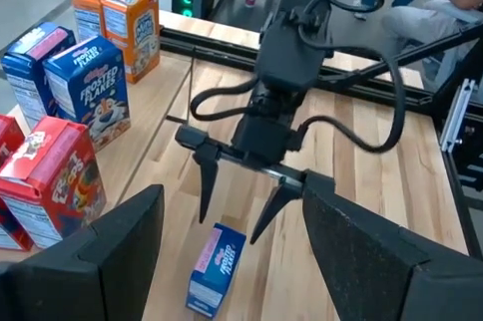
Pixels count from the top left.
- To remove the blue cereal box located at 50,38 from the shot by discarding one half, right or left, which half goes?
- Left.
- Suppose a robot drags the blue cereal box located at 50,38 a little to the left. Relative to the image, is that toward the centre or away from the centre?
- Away from the centre.
